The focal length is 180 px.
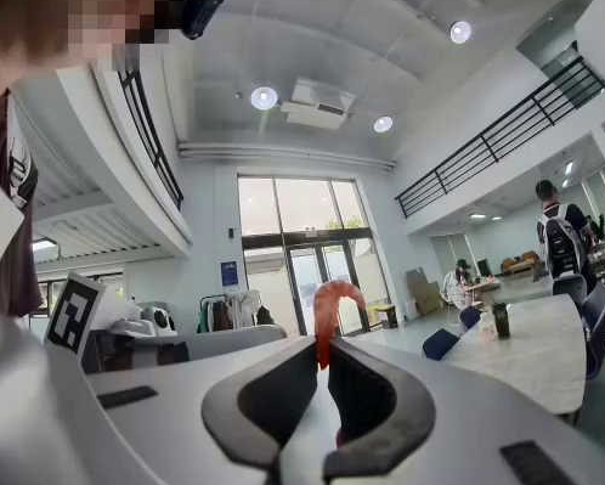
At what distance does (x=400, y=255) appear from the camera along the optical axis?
458.2 cm

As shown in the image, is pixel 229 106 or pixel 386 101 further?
pixel 386 101

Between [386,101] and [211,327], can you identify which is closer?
[211,327]

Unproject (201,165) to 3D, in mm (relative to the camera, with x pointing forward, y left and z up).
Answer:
(4019, 2445, 1821)

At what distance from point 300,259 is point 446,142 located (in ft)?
15.503

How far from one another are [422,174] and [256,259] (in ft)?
16.102

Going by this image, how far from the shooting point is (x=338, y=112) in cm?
351.6

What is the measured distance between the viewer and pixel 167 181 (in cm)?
289.6

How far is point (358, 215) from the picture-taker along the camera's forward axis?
16.602ft

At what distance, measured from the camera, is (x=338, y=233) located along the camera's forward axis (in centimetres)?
468.0

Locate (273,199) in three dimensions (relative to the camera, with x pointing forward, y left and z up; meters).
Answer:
(4.527, 0.717, 1.057)

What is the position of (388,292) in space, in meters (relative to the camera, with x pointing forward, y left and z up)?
(4.387, -2.243, -1.318)

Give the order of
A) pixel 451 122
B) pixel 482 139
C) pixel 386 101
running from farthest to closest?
pixel 386 101, pixel 451 122, pixel 482 139

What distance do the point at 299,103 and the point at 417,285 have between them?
17.525 ft

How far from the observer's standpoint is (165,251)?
306.0 centimetres

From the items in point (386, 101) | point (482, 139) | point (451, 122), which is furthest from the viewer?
point (386, 101)

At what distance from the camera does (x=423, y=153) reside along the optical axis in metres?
4.183

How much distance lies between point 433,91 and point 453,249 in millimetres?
5078

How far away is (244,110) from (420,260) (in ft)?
20.109

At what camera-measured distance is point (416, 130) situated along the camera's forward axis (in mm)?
4262

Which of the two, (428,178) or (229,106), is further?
(428,178)

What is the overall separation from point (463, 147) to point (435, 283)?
3785 millimetres

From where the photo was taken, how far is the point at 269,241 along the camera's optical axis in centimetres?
416.3
